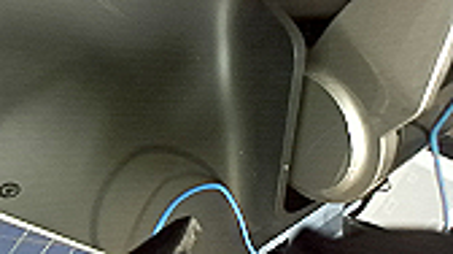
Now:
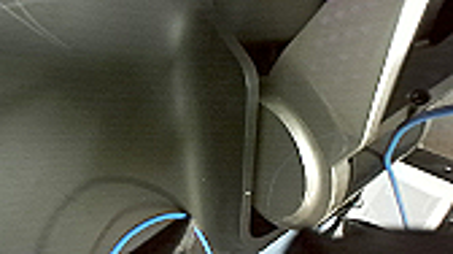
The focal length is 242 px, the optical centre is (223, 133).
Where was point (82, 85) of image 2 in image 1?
[134, 52]
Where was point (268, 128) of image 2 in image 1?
[311, 99]
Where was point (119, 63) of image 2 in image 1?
[168, 31]
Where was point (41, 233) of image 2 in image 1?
[96, 196]
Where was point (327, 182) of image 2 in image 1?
[375, 151]
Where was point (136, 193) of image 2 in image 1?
[179, 163]
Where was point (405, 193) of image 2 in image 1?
[429, 180]
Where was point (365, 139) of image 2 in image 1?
[421, 105]
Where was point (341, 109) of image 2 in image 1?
[395, 75]
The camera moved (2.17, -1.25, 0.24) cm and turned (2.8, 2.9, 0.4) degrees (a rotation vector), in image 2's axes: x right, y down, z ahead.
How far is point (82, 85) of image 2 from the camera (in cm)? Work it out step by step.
Same point in image 1: (134, 52)
Lens distortion: small
Corrected for the turn = (134, 52) rotated by (-2.8, -2.9, -0.4) degrees = (121, 64)
Parallax in x = 121 − 82 = 39 px
Pixels from centre = 121 − 223 = -102 px
Depth = (focal length × move right − pixels from centre × move ahead) ÷ parallax = (242 × 2.17 − (-102) × 0.24) ÷ 39 = (525.14 − (-24.48)) ÷ 39 = 549.62 ÷ 39 = 14.1 cm
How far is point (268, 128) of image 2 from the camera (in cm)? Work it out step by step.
Same point in image 1: (311, 99)
Lens distortion: small
Corrected for the turn = (311, 99) rotated by (-2.8, -2.9, -0.4) degrees = (297, 111)
Parallax in x = 297 − 268 = 29 px
Pixels from centre = 297 − 223 = 74 px
Depth = (focal length × move right − pixels from centre × move ahead) ÷ parallax = (242 × 2.17 − 74 × 0.24) ÷ 29 = (525.14 − 17.76) ÷ 29 = 507.38 ÷ 29 = 17.5 cm
